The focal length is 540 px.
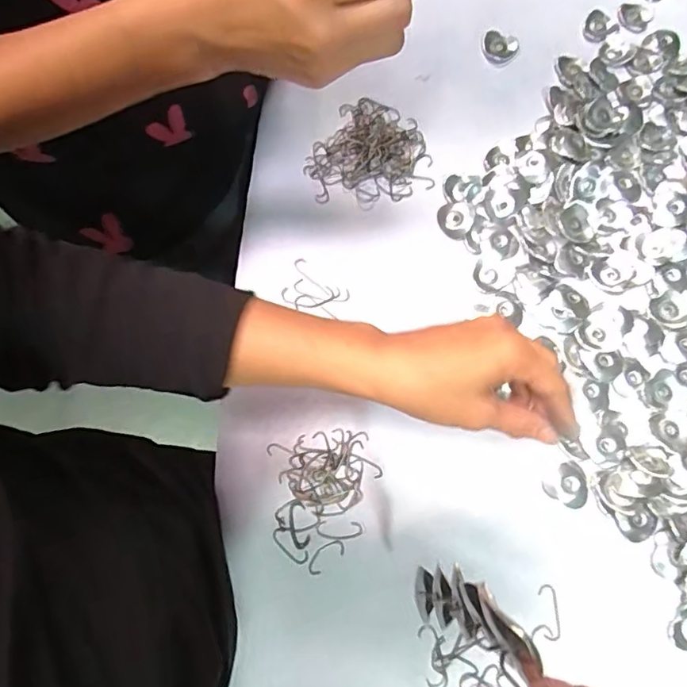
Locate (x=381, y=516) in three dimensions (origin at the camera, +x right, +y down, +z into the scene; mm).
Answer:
(31, 140, 440)

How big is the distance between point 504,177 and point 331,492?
13.13 inches

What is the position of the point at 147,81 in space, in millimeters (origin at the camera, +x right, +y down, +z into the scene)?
(-108, -145, 301)

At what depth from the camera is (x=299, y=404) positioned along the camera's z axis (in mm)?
464

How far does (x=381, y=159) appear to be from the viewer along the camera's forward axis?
52.7 cm

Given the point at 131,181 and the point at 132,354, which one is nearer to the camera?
the point at 132,354

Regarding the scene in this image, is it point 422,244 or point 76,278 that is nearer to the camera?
point 76,278

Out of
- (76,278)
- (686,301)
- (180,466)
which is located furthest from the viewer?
(686,301)

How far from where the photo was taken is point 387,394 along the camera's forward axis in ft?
0.995

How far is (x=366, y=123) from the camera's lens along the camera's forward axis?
54.3 centimetres

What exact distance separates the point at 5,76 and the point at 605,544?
0.519 metres

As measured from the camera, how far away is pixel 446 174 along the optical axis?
527mm

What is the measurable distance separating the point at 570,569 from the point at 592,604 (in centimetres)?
3.0

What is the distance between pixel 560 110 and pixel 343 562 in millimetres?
476

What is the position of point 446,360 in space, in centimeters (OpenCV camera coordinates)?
(5.6, 0.9, 29.7)

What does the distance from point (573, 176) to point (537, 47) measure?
0.168 meters

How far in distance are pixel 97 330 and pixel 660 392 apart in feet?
1.435

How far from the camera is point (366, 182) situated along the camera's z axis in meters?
0.524

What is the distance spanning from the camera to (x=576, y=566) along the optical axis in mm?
428

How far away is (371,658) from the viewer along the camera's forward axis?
0.396m

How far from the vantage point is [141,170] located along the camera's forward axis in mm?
499

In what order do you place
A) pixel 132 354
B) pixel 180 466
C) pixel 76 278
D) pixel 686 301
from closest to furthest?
pixel 76 278 → pixel 132 354 → pixel 180 466 → pixel 686 301

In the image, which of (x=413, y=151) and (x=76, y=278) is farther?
(x=413, y=151)
